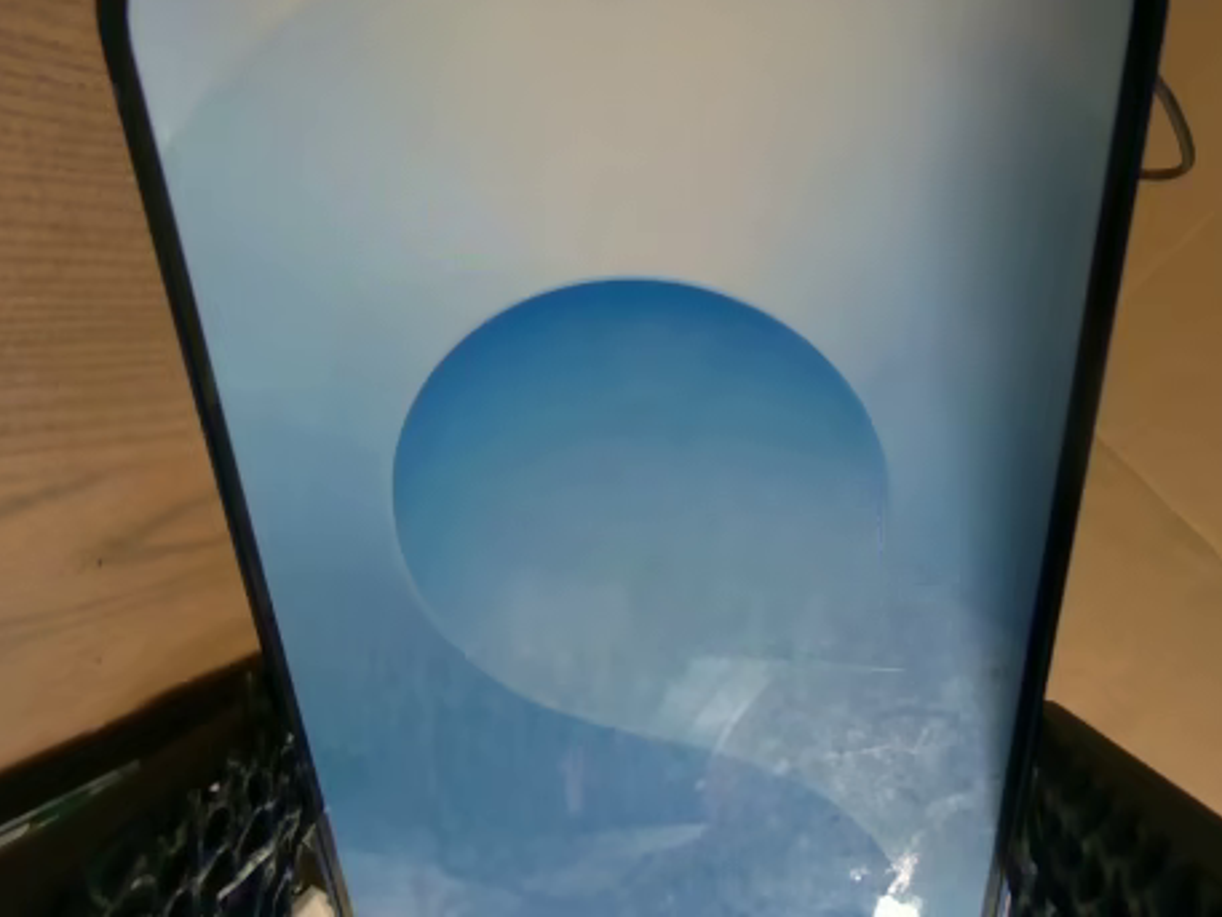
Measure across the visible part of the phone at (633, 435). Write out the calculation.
Physical span ~ 7.6 cm
Opposite edges: (209, 435), (1089, 435)
Span in the image = 1089 - 209 = 880 px
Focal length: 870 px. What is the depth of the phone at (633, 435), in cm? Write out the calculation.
Depth = focal length * physical span / span in the image = 870 * 7.6 / 880 = 7.5 cm
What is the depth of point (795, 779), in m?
0.089
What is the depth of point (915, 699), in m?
0.084
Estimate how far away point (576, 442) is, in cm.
7.6
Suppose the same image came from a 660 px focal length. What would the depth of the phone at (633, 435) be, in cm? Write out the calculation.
Depth = focal length * physical span / span in the image = 660 * 7.6 / 880 = 5.7 cm
